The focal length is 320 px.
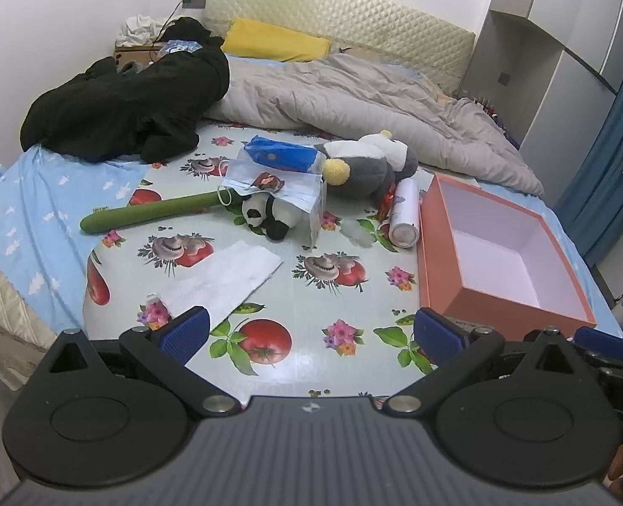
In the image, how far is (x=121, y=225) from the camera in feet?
1.54

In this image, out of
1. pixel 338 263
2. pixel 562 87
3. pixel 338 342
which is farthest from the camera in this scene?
pixel 562 87

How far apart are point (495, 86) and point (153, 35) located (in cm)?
239.4

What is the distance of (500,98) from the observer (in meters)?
1.89

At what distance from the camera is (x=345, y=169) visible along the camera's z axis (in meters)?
0.56

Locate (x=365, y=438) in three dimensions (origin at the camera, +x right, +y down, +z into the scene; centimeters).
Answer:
(1.0, 3.5, 5.1)

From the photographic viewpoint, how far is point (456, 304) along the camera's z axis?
1.266 ft

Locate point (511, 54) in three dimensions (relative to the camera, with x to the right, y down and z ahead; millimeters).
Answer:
(1487, -1437, 1624)

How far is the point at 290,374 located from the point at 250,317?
3.82 inches

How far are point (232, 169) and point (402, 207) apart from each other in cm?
33.9

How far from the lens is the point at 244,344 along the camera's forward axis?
387 millimetres

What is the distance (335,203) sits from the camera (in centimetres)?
65.3

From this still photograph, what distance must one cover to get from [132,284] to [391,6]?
2114 mm

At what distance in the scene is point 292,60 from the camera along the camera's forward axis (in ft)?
5.06

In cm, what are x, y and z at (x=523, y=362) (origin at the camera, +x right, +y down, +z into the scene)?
(5.8, 3.1, 6.9)

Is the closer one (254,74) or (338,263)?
(338,263)

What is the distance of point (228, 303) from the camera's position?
1.379 ft

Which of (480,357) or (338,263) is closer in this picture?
(480,357)

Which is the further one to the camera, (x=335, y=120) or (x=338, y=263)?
(x=335, y=120)

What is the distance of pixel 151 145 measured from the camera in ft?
1.96

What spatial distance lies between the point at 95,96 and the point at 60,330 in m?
0.56

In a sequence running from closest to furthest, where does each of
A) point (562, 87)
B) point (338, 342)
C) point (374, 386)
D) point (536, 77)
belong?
point (374, 386) → point (338, 342) → point (562, 87) → point (536, 77)

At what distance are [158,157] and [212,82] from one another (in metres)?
0.24
